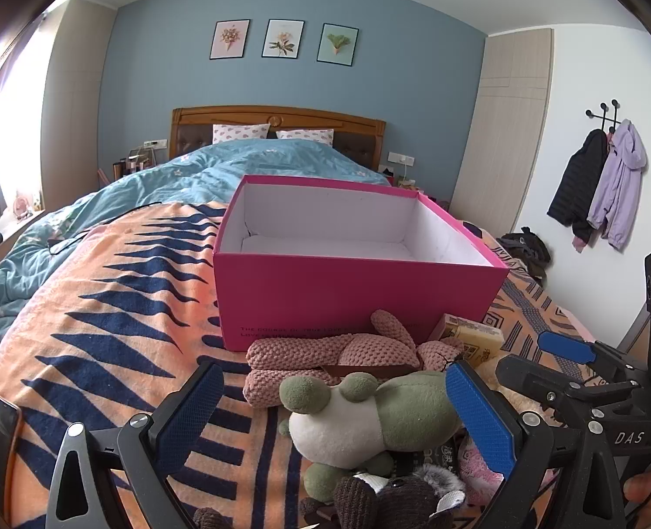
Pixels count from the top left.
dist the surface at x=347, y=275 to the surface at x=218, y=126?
Approx. 82.7 inches.

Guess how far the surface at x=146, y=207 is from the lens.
Approx. 21.4 inches.

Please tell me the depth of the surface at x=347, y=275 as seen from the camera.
Approx. 7.9 inches.

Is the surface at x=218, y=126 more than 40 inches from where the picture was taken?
Yes.

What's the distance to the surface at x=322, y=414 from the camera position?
Approx. 5.7 inches.

